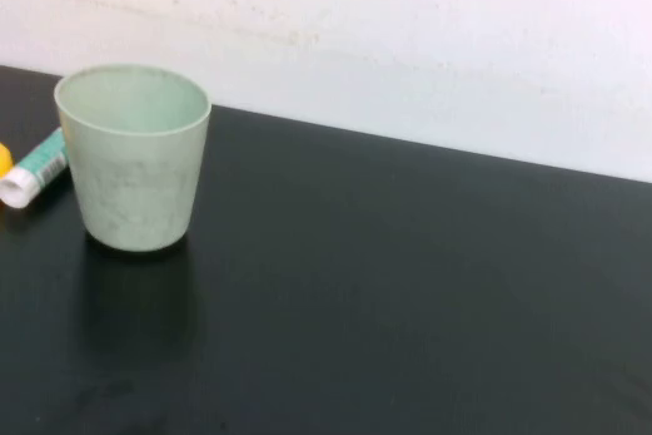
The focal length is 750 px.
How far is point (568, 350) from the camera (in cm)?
47.1
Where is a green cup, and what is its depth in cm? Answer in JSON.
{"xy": [133, 152], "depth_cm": 39.9}
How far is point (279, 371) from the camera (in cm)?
40.6
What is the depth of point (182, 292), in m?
0.438
